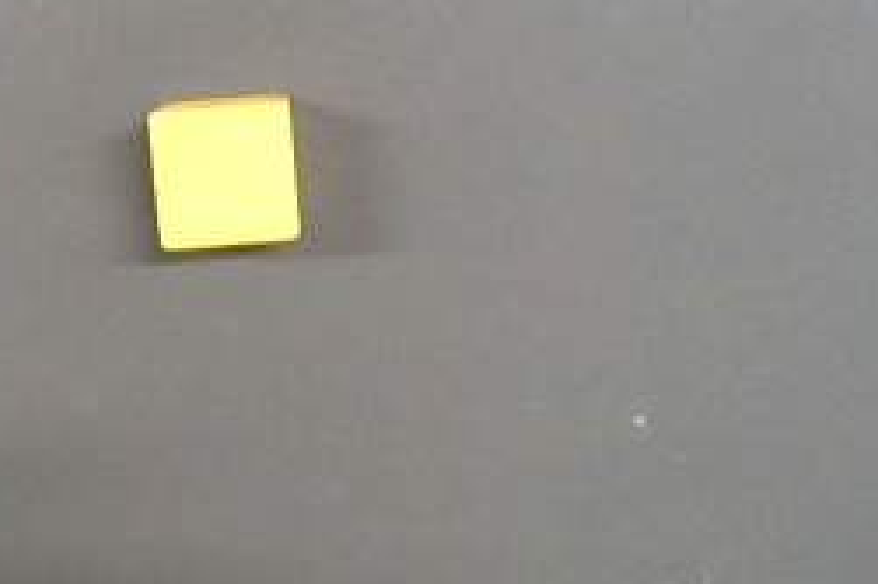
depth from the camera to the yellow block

47.7 cm

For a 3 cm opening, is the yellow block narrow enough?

No

